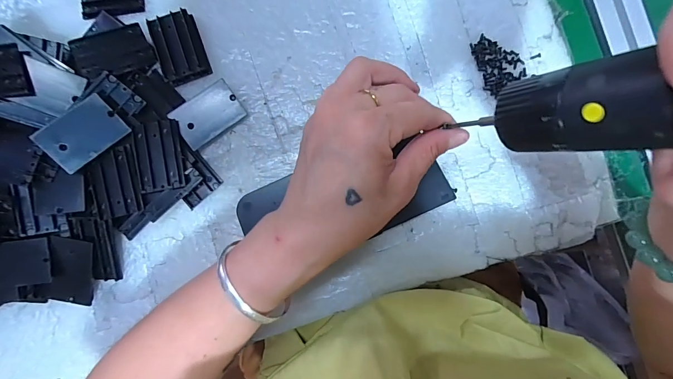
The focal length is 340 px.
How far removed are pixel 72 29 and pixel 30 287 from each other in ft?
0.709

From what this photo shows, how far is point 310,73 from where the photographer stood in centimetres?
29.8

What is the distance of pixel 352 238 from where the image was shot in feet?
0.620

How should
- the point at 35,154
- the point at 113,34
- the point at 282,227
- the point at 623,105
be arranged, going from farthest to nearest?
the point at 113,34 > the point at 35,154 > the point at 282,227 > the point at 623,105

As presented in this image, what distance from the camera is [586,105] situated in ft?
0.397

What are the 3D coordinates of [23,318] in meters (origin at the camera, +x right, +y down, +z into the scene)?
(-0.265, 0.109, 0.292)

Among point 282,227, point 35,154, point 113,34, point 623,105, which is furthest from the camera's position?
point 113,34

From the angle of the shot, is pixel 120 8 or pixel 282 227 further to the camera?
pixel 120 8

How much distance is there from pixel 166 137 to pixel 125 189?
0.051 meters

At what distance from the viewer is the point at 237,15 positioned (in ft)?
0.987

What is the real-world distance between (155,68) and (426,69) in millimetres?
232

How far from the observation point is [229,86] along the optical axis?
0.954 ft

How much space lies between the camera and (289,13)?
0.300 meters

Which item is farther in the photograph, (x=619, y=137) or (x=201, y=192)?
(x=201, y=192)

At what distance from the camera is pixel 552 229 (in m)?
0.290

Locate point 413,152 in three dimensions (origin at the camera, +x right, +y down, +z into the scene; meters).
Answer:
(0.044, -0.021, 0.197)

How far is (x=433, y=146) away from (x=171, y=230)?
22.6 cm

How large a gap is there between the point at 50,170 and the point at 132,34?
127 millimetres

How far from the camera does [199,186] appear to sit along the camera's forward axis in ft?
0.949

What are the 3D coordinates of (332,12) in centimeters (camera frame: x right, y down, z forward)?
(-0.4, -15.4, 30.0)

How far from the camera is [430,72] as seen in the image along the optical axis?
0.298 m

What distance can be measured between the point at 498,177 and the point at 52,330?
15.57 inches

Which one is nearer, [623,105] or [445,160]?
[623,105]
